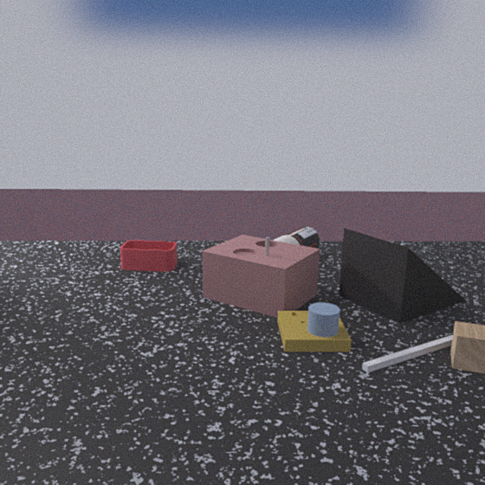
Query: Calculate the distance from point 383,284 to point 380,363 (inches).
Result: 6.2
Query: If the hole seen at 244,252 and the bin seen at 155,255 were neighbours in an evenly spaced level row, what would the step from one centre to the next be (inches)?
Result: 8.6
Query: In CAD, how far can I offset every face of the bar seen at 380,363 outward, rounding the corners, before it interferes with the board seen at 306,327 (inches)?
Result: 1.5
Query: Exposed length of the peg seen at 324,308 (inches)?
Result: 1.1
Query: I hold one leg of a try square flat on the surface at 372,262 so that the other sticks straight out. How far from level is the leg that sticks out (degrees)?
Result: 0
